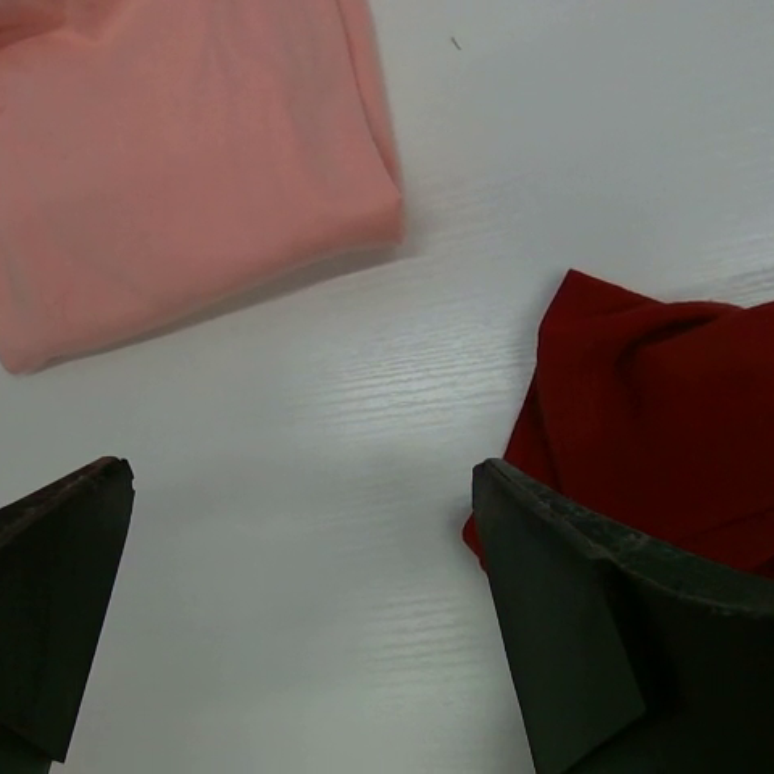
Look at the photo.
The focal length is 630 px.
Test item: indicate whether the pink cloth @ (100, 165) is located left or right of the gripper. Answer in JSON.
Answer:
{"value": "left"}
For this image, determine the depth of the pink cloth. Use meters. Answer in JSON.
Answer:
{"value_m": 0.268}
